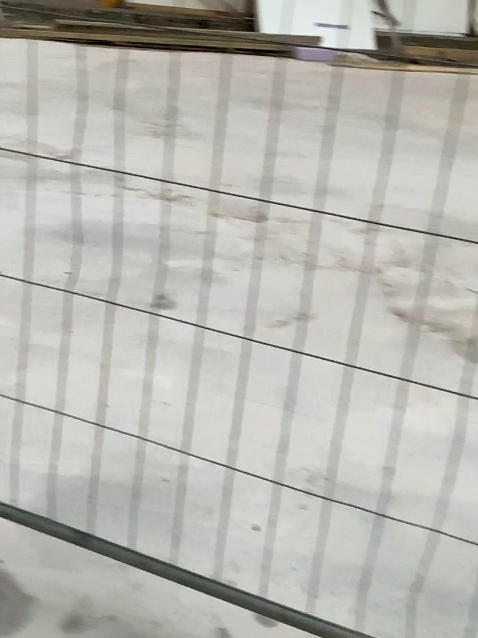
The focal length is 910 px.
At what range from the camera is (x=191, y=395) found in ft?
10.4

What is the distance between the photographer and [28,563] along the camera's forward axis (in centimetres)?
224

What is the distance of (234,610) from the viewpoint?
86.5 inches

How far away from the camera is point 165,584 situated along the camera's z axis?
223cm

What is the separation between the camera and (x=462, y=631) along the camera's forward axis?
225 centimetres

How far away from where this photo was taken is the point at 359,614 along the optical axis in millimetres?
2254

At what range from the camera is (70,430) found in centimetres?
287

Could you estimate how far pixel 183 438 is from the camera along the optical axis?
2893mm

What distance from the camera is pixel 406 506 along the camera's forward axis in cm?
273

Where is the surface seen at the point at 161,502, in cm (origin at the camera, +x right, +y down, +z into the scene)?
(-22, 51, 258)
